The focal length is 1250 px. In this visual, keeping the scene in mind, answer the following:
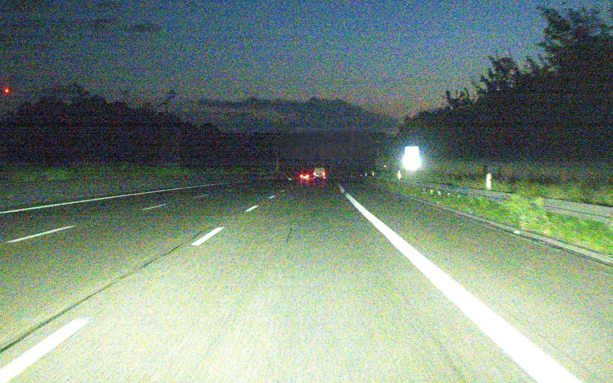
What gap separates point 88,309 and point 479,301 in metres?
4.37

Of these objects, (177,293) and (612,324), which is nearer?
(612,324)

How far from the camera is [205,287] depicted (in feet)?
49.5

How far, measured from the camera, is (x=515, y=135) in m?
52.3

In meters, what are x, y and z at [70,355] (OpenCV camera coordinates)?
(-1.83, 1.26, 9.74)

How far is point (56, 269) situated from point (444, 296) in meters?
5.85

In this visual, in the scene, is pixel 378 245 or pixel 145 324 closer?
pixel 145 324

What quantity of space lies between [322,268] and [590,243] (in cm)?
703

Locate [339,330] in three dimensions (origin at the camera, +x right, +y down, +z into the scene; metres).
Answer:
(0.30, 1.26, 11.44)

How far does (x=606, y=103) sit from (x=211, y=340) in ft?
86.3

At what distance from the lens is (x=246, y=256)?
805 inches

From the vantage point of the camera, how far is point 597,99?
36.3 metres

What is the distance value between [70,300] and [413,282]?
475 cm

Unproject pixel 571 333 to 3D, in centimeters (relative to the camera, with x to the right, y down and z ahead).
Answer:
(243, 130, 1147)

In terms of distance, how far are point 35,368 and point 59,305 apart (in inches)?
156

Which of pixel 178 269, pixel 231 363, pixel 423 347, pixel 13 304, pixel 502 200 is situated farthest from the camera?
pixel 502 200

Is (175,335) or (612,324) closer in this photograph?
(175,335)

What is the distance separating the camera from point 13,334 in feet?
35.6

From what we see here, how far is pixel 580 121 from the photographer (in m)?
38.8

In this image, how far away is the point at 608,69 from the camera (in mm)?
34961

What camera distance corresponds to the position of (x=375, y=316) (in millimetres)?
12490

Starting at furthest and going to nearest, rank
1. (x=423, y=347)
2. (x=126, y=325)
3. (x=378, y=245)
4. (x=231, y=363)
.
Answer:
(x=378, y=245) > (x=126, y=325) > (x=423, y=347) > (x=231, y=363)

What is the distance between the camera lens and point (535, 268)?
18.6 m
